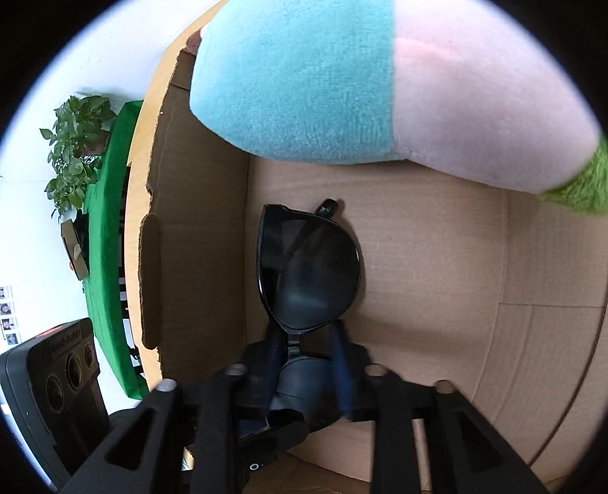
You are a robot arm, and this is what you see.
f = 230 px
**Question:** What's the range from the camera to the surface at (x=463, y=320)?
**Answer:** 10.6 centimetres

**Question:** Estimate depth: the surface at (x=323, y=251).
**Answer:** 12.3 centimetres

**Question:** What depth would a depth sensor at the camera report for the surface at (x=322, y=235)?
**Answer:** 12.3 centimetres

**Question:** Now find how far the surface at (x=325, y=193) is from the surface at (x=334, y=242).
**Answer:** 4.2 centimetres

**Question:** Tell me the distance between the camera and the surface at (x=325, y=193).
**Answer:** 14.8 centimetres

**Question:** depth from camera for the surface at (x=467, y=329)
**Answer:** 10.4 centimetres

